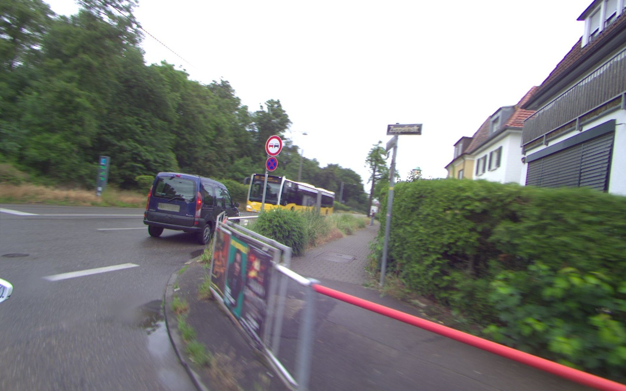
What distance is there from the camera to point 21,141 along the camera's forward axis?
1788 cm

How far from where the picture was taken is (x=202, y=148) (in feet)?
110

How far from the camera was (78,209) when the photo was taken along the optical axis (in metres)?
12.8

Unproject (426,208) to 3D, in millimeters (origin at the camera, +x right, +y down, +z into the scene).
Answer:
(1835, 66, 5270)

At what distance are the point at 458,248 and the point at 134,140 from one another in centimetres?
2640

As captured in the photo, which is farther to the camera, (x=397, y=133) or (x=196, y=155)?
(x=196, y=155)

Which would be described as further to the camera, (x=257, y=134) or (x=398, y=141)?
(x=257, y=134)

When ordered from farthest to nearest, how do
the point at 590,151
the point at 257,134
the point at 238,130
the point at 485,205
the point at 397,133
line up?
1. the point at 257,134
2. the point at 238,130
3. the point at 590,151
4. the point at 397,133
5. the point at 485,205

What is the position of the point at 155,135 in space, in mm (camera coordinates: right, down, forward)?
(-13208, -5557, 26771)

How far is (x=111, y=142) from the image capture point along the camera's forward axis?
75.9ft

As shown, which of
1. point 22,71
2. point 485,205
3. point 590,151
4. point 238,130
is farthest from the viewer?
point 238,130

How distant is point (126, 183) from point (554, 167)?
27043 mm

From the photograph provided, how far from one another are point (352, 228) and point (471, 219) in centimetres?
1334

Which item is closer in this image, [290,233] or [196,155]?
[290,233]

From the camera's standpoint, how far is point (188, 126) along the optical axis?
32355 mm

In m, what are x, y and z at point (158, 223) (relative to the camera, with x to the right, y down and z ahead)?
(-3.97, 0.47, 8.20)

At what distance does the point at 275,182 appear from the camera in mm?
22064

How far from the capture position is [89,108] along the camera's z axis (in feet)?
65.1

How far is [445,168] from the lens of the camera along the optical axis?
136ft

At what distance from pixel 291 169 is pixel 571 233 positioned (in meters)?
67.6

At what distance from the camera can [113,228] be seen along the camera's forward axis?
9289mm

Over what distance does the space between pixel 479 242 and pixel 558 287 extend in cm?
120

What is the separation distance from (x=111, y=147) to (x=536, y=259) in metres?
26.5
